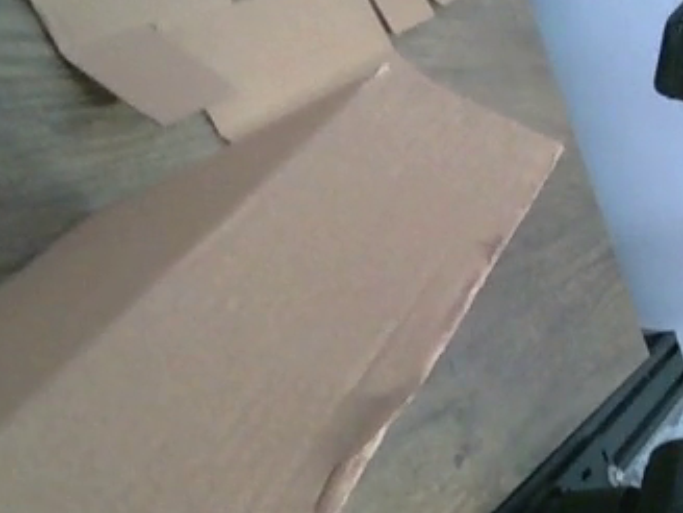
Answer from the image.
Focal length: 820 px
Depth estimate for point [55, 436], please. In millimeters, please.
149 mm
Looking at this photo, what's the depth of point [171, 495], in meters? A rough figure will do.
0.14 m
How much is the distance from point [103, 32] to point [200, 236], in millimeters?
257 mm
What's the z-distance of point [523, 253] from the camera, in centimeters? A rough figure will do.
63 cm
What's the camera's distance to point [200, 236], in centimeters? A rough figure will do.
19 cm
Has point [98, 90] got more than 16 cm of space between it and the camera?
yes
